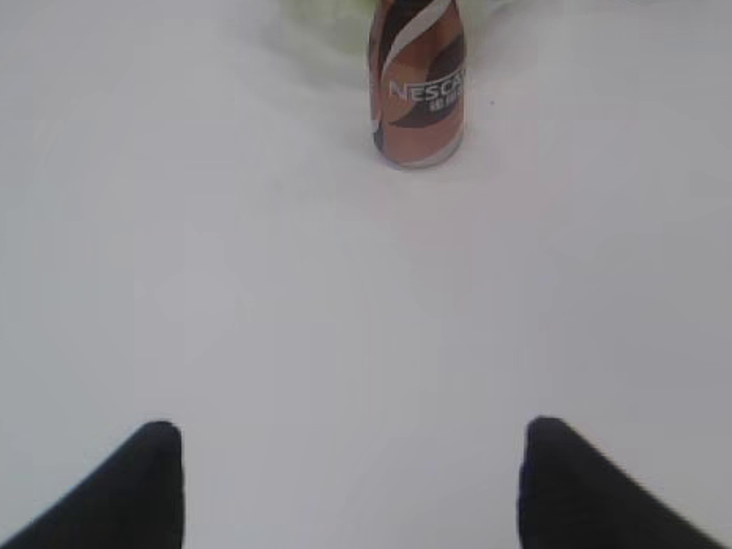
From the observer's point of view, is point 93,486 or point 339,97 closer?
point 93,486

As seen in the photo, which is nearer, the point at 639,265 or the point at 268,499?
the point at 268,499

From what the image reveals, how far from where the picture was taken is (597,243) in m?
0.448

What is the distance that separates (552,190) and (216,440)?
24.8cm

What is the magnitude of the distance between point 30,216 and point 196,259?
119 mm

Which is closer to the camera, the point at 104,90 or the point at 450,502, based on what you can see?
the point at 450,502

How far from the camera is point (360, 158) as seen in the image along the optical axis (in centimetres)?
50.2

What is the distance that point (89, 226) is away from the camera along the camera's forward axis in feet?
1.566

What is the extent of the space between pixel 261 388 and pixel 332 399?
1.49 inches

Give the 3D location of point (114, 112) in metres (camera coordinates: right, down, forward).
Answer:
(-0.178, -0.114, 0.544)

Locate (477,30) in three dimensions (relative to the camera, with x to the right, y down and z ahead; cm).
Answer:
(8.2, -18.0, 57.6)

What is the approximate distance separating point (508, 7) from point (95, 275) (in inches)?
14.35

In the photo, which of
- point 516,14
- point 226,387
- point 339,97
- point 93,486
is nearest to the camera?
point 93,486

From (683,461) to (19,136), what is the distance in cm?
45.9

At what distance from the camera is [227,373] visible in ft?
1.336

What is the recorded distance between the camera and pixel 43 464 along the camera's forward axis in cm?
38.1

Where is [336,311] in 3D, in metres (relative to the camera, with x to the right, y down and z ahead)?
(-0.016, 0.021, 0.429)

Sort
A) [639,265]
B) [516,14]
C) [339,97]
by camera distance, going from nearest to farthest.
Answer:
[639,265], [339,97], [516,14]

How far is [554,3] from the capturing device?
593 mm

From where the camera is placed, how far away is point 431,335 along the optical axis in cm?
41.5

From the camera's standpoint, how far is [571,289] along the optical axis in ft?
1.407

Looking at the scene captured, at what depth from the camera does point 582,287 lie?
0.429 meters

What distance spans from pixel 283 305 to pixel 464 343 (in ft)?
0.336
